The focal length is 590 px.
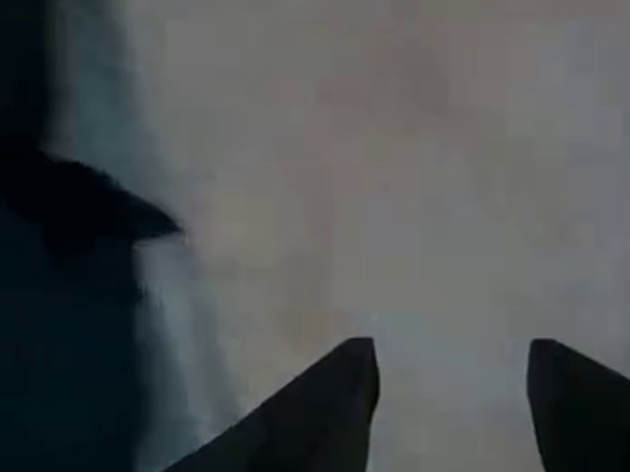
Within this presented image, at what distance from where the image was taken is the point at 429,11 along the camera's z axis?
167 millimetres

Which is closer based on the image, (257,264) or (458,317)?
(458,317)

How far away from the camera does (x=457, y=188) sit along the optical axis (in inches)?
6.46

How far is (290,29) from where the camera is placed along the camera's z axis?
200 mm

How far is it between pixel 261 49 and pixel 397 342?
0.362 ft

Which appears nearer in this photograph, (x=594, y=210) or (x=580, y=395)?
(x=580, y=395)

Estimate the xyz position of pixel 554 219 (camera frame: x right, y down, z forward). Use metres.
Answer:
(0.063, -0.004, 0.147)

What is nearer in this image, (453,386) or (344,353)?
(344,353)

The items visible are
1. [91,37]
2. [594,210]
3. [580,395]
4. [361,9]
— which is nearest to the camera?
[580,395]

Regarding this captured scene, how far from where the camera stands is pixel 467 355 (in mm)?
164

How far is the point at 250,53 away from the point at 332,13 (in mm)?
37

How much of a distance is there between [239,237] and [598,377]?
15.7 cm

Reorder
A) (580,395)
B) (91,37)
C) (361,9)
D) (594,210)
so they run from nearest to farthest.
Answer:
(580,395)
(594,210)
(361,9)
(91,37)

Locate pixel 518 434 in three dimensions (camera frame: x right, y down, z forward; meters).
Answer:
(0.056, 0.055, 0.155)

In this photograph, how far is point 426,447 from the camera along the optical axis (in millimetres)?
173

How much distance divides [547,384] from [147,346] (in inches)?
7.97

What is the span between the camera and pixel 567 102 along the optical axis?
0.470ft

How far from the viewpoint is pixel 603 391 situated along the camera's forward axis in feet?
0.243

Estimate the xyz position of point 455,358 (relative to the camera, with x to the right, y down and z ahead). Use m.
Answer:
(0.041, 0.036, 0.166)

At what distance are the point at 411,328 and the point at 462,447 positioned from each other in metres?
0.038

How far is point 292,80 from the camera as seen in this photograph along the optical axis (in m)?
0.200

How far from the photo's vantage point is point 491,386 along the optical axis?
0.522ft

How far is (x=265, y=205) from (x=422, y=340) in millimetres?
75
